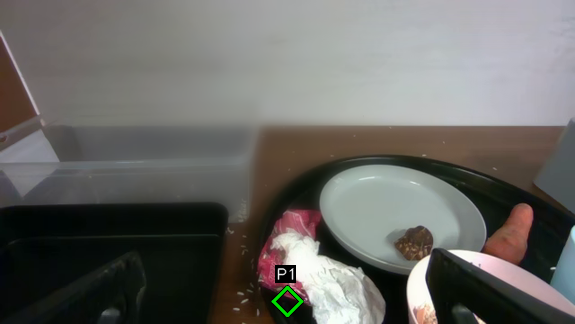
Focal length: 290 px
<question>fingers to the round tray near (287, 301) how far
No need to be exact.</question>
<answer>7 in</answer>
